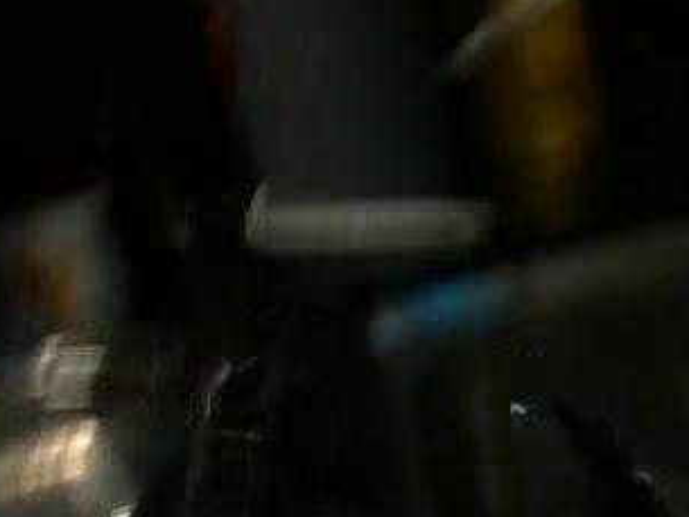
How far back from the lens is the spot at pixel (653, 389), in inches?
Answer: 21.2 inches
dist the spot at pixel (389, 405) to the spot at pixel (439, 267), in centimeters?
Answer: 12.0 centimeters
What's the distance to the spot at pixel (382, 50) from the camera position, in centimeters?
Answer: 50.7 centimeters
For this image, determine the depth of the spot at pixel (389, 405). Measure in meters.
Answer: 0.454 meters
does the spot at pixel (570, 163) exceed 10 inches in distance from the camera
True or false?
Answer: true
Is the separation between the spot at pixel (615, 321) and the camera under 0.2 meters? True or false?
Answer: false
